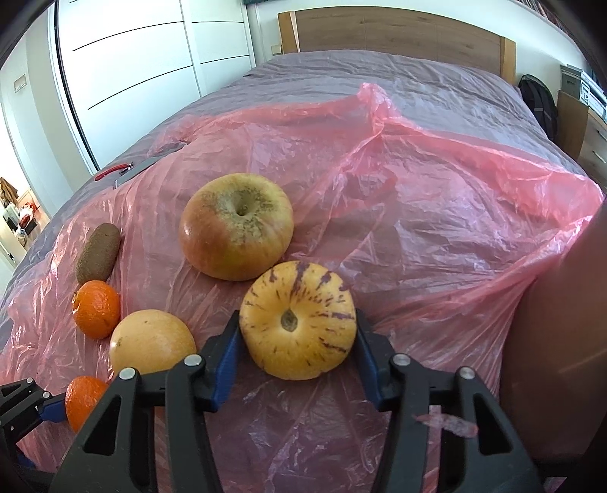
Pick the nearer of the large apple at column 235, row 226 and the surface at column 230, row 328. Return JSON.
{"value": "surface at column 230, row 328"}

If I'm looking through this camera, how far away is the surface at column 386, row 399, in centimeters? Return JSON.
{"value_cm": 6.1}

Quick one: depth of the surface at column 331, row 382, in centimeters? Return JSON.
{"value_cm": 9.1}

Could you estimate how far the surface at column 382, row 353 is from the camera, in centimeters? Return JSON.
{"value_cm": 7.9}

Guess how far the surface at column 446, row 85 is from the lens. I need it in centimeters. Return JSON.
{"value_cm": 59.6}

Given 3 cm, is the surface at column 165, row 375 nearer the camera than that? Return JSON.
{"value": false}

